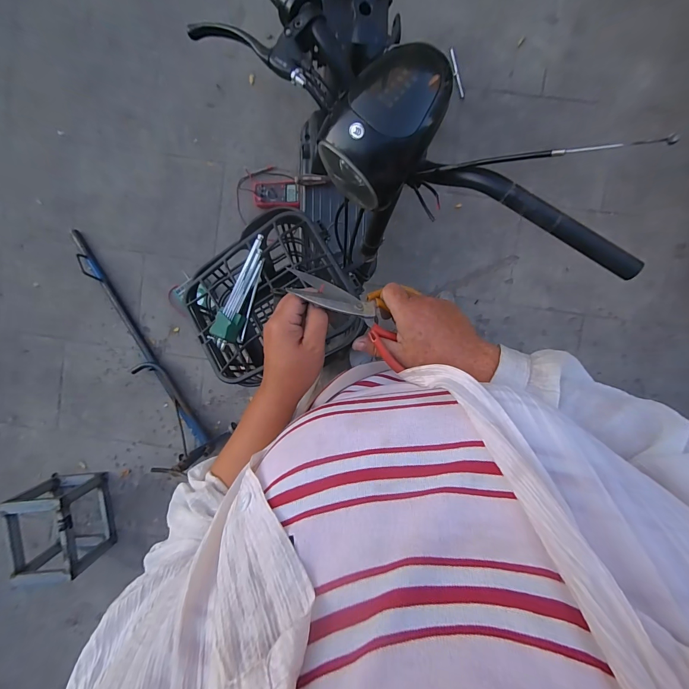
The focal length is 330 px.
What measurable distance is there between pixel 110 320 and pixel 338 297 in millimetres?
1427

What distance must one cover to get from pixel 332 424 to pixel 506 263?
4.431 ft

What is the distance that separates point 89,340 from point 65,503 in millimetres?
640

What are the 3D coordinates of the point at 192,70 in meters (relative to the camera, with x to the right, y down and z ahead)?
(-0.628, -1.127, 1.368)

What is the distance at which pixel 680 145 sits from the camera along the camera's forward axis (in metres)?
1.227

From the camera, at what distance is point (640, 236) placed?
126.0 centimetres

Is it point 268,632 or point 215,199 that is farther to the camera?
point 215,199

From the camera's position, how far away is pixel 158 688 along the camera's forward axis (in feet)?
0.554

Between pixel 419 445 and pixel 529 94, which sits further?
pixel 529 94

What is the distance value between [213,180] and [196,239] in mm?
251

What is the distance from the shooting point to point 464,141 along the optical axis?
1.339m

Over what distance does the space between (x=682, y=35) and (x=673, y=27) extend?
0.047 m

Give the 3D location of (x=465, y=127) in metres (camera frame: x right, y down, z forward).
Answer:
(0.486, -0.865, 1.327)

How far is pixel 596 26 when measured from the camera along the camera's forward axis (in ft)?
4.211

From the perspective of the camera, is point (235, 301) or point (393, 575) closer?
point (393, 575)

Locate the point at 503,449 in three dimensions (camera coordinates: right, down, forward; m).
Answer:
(0.094, 0.062, 0.196)

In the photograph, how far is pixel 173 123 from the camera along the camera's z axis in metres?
1.355

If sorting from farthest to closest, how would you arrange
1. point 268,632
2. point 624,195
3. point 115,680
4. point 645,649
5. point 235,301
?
1. point 624,195
2. point 235,301
3. point 115,680
4. point 268,632
5. point 645,649

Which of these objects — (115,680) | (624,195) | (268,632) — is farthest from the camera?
(624,195)

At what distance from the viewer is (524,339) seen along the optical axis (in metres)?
1.356

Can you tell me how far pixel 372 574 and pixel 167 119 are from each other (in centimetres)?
173.4

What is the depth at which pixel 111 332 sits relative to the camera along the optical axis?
140.9cm

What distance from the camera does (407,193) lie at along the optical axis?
4.121ft
